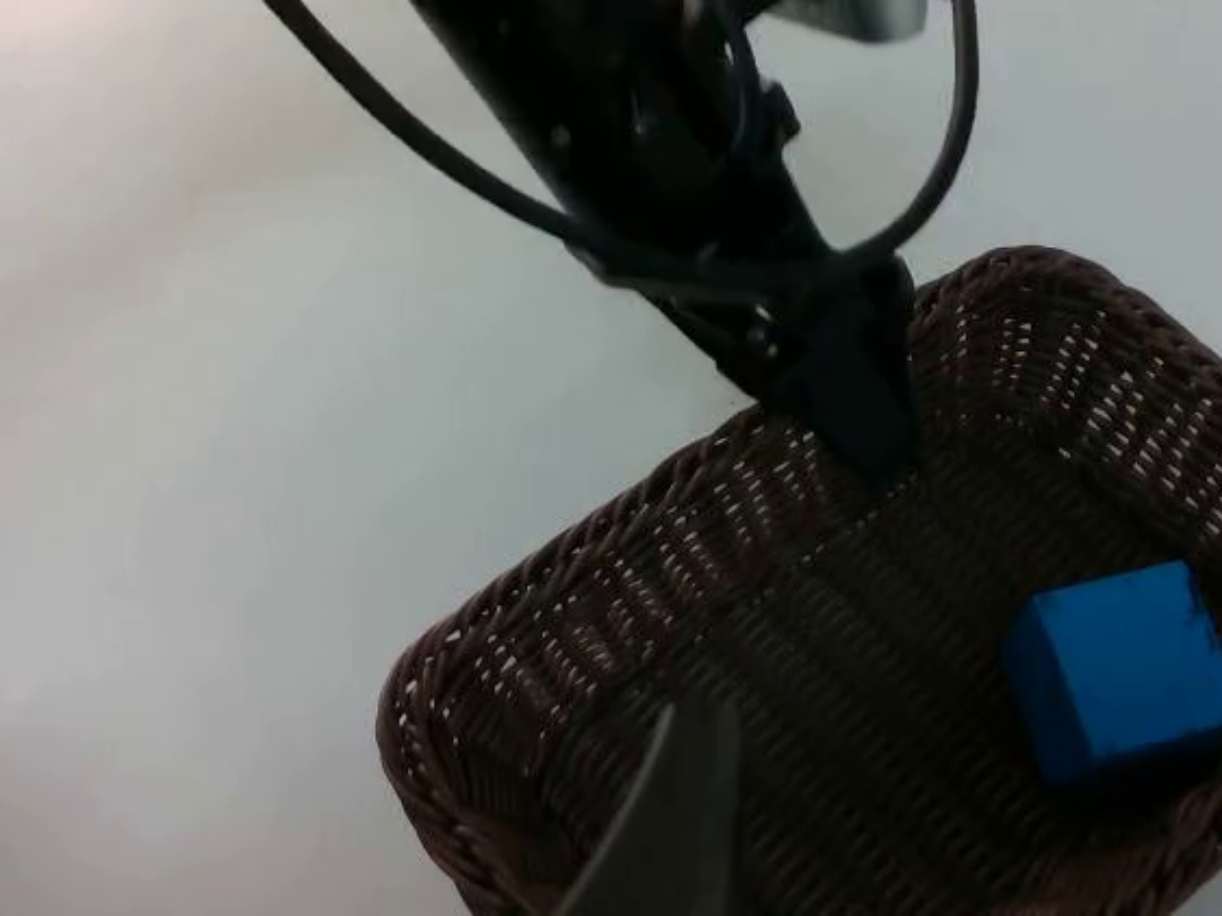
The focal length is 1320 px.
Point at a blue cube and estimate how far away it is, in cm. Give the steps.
Location: (1125, 689)
Endpoints: (1022, 711), (1218, 642)
Span in pixels = sqrt((1218 - 1022)^2 + (711 - 642)^2) = 208 px
Real span: about 6.6 cm
Depth = focal length * real span / span in pixels = 1320 * 6.6 / 208 = 41.9 cm
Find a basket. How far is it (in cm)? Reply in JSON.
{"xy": [1097, 448], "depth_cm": 48.5}
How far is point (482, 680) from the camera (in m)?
0.415
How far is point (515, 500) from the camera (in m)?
0.499
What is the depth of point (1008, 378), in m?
0.498
